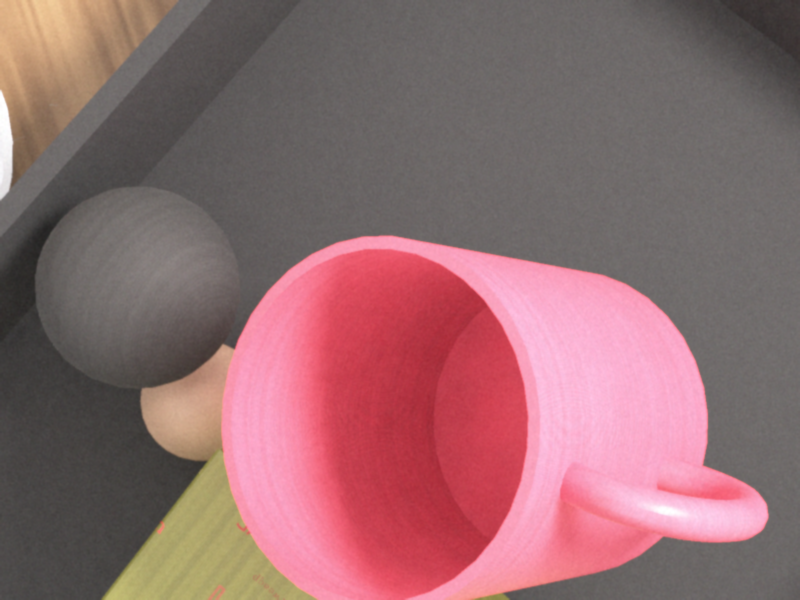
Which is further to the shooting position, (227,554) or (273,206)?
(273,206)

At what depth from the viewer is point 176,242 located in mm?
454

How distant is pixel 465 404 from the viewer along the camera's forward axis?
0.474 meters

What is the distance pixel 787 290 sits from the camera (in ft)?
1.758

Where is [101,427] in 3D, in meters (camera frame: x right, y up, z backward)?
(-0.103, -0.044, -0.528)

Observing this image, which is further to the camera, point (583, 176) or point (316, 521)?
point (583, 176)

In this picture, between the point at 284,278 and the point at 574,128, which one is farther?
the point at 574,128

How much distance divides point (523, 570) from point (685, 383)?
0.275 ft

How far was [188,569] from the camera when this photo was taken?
441 mm

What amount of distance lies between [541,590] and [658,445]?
128 mm

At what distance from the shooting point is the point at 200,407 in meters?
0.490

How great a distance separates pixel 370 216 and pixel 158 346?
0.376 feet

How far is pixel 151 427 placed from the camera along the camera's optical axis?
500 mm

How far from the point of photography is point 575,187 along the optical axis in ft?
1.780

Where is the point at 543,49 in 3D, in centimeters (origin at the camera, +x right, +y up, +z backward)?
(5.2, 9.0, -55.2)

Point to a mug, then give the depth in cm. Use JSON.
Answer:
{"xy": [435, 426], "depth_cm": 47.9}

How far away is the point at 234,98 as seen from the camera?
549 millimetres

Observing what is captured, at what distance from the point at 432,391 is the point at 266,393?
0.282ft
